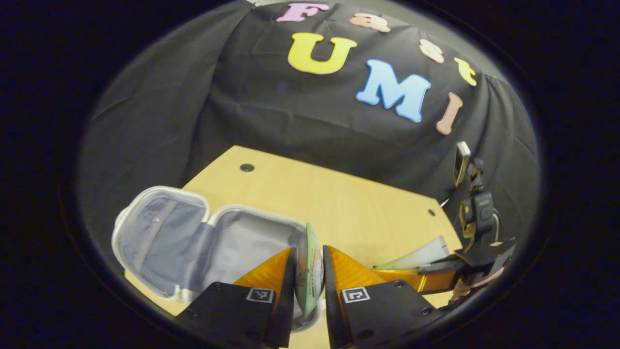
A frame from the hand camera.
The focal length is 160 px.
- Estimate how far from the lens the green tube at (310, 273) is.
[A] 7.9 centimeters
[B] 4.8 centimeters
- A
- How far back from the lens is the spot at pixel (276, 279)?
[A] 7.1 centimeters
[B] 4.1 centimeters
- A
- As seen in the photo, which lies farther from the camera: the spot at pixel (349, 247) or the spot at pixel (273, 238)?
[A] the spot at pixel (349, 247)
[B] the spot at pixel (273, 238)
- A
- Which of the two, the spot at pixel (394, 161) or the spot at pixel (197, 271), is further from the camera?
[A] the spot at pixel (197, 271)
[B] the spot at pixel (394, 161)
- B
